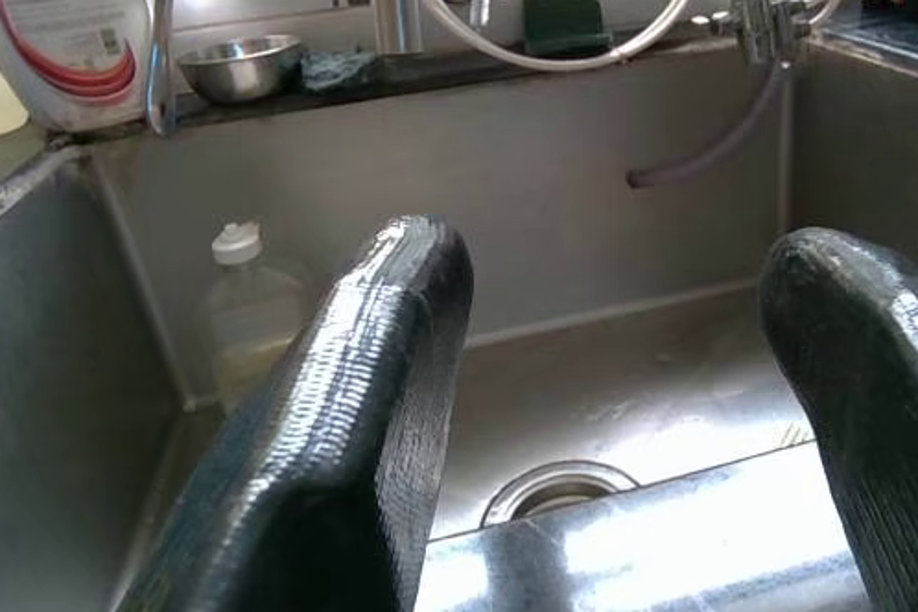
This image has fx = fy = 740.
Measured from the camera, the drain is 49 cm away.
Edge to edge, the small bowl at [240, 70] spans 8 cm.
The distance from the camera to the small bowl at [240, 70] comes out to 50 cm.
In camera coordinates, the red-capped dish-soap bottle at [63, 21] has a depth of 46 cm.
